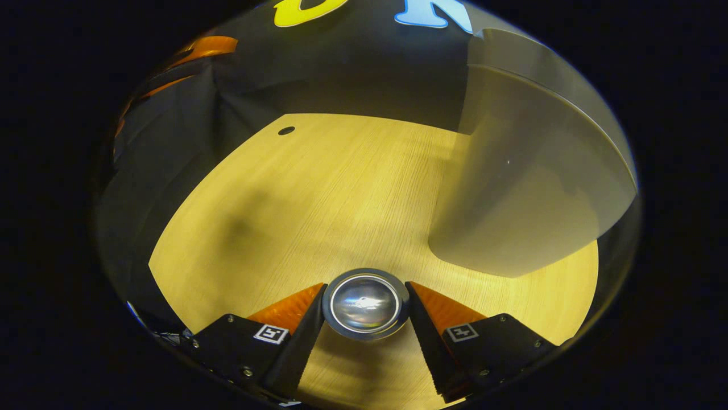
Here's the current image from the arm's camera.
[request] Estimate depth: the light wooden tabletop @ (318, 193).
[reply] 0.305 meters
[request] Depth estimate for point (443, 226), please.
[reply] 0.174 meters
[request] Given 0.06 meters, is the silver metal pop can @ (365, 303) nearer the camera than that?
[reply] nope
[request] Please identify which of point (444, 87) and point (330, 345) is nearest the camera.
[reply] point (330, 345)
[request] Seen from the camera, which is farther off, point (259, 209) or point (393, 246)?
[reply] point (259, 209)
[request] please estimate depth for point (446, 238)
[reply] 0.176 meters
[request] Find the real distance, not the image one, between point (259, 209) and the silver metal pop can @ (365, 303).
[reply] 0.276 meters
